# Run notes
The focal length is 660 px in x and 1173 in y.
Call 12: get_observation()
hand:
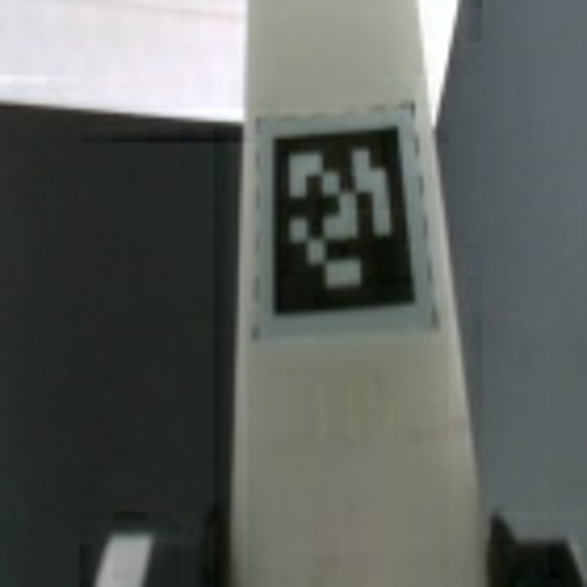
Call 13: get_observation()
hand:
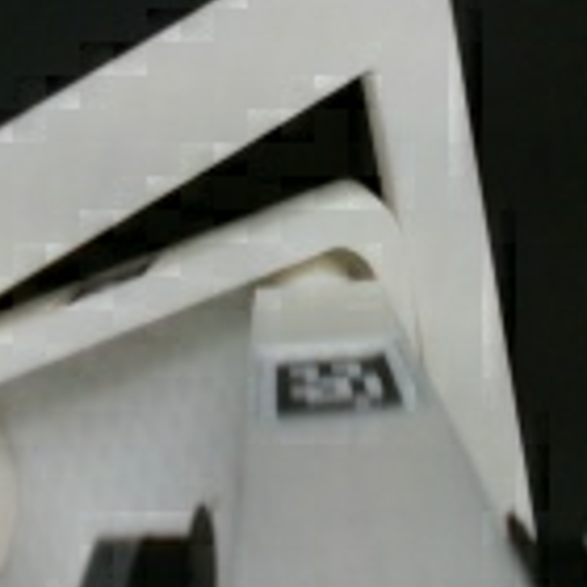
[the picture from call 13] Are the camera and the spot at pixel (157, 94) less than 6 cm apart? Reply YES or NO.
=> NO.
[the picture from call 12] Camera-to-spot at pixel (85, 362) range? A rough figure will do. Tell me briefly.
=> It's about 28 cm away.
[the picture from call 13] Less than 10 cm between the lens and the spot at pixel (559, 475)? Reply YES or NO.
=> NO.
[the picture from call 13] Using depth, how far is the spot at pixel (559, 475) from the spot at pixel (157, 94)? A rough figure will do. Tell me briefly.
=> My estimate is 14 cm.
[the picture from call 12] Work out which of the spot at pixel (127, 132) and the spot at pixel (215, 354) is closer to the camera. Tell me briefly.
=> the spot at pixel (127, 132)
